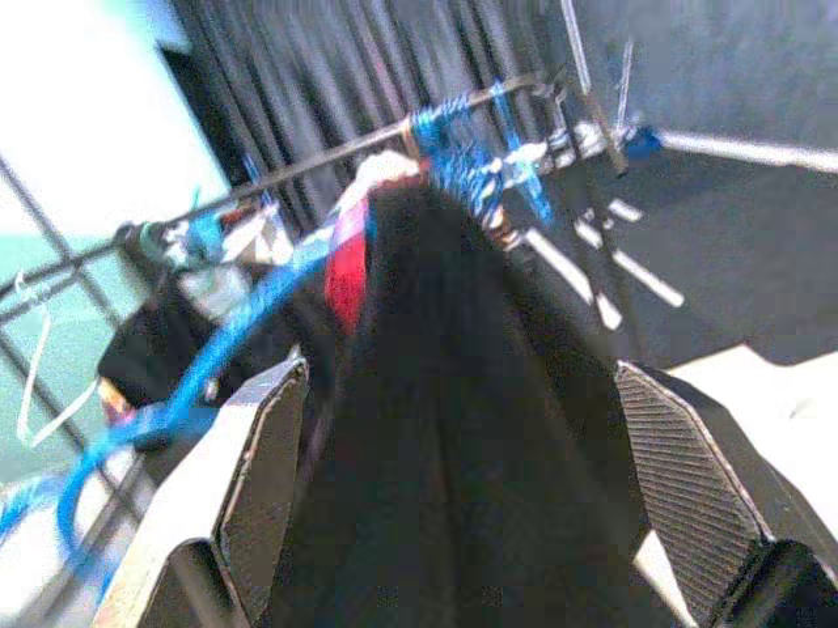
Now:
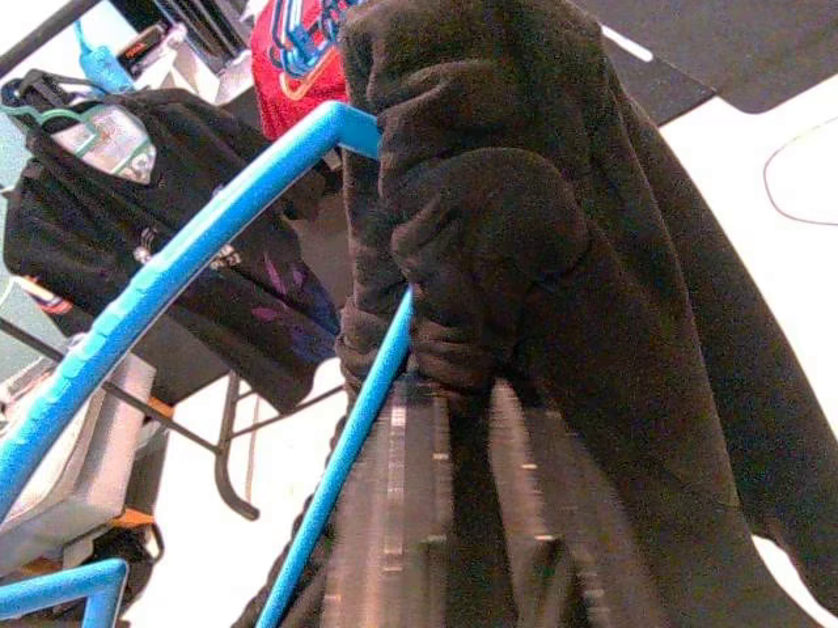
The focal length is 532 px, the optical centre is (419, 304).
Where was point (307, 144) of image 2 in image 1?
moved
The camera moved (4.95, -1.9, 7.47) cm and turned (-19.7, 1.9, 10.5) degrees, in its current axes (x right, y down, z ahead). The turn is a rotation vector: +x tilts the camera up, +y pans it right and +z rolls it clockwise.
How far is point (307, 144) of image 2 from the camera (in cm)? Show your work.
Same point in image 1: it moved, so can't triangulate
Depth ≈ 8.3 cm
